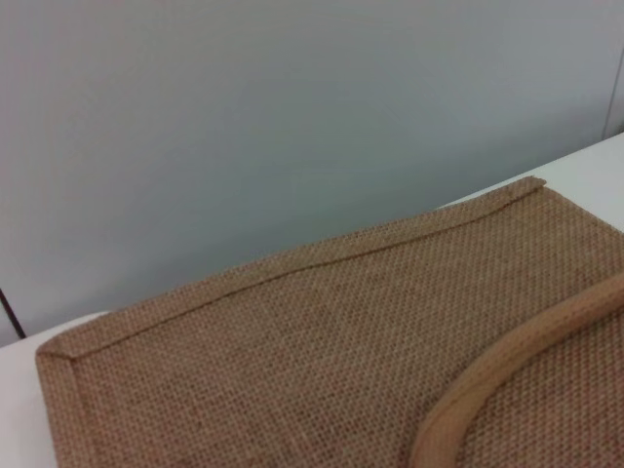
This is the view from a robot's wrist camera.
<question>What is the depth value of pixel <136, 134>?</question>
<answer>About 25.1 centimeters</answer>
<question>Could you tell me how far apart pixel <67, 16> and pixel <509, 369> really are?</question>
<answer>About 20.6 centimeters</answer>
<question>What's the distance from my viewpoint to pixel <509, 369>?</question>
<answer>About 22.1 centimeters</answer>
